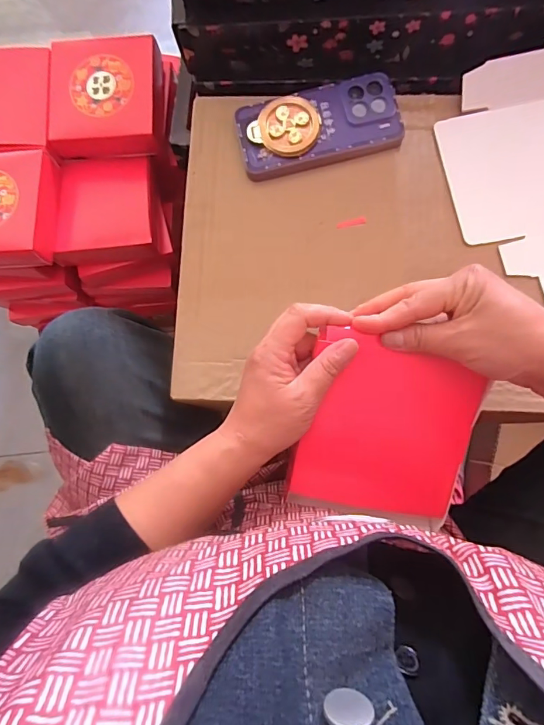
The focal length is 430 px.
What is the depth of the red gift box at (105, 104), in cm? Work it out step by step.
Opposite edges: (105, 37), (105, 157)
Physical size parallel to the image plane ≈ 14.9 cm
Size in pixels = 157 - 37 = 120 px
Depth = focal length × physical size / size in pixels = 430 × 14.9 / 120 = 53.4 cm
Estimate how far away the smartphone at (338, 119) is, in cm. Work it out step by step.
Opposite edges: (241, 147), (397, 107)
Physical size parallel to the image plane ≈ 15.3 cm
Size in pixels = √((397 - 241)² + (147 - 107)²) = 161 px
Depth = focal length × physical size / size in pixels = 430 × 15.3 / 161 = 40.9 cm
